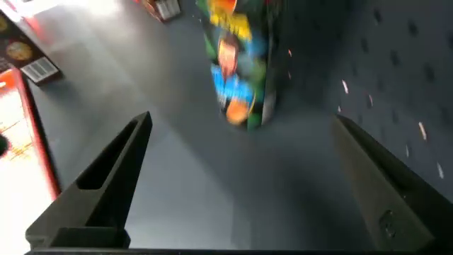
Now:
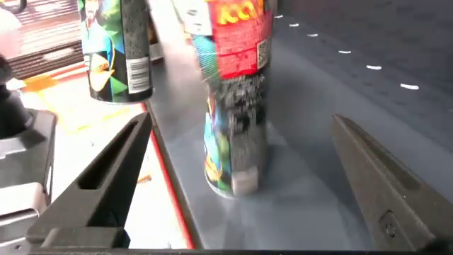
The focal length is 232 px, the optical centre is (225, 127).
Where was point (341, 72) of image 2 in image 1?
hidden
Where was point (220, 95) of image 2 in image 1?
moved
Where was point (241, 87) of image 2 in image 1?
moved
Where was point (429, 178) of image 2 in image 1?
[340, 161]
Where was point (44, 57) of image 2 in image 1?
out of view
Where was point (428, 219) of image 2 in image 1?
on the gripper
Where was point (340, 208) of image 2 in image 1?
[252, 219]
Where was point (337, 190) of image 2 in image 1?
[249, 197]
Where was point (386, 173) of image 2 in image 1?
on the gripper
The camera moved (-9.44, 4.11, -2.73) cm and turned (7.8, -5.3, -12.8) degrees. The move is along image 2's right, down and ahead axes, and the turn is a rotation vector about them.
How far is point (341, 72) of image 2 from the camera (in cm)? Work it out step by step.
In image 1: hidden, so can't triangulate
Depth by eye ≈ 38.0 cm
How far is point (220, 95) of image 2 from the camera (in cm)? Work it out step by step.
In image 1: it moved, so can't triangulate
Depth by eye ≈ 16.7 cm
